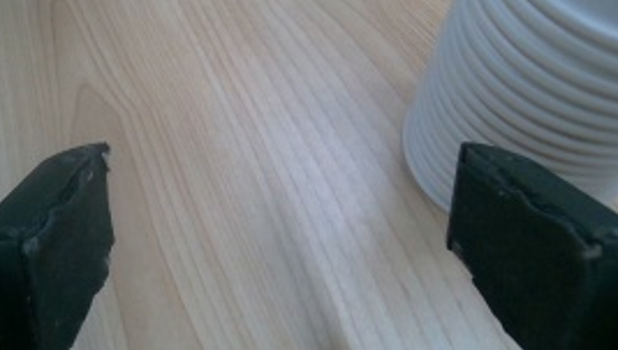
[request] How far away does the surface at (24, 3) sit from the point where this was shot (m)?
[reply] About 0.224 meters from the camera.
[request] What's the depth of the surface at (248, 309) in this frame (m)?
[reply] About 0.170 meters from the camera.
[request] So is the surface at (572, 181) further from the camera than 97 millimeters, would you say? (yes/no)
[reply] Yes
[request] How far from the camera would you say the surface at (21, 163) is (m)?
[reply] Looks like 0.188 meters.
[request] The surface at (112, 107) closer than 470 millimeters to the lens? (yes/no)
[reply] Yes
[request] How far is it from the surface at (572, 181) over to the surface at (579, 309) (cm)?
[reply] 7.9 centimeters or so.
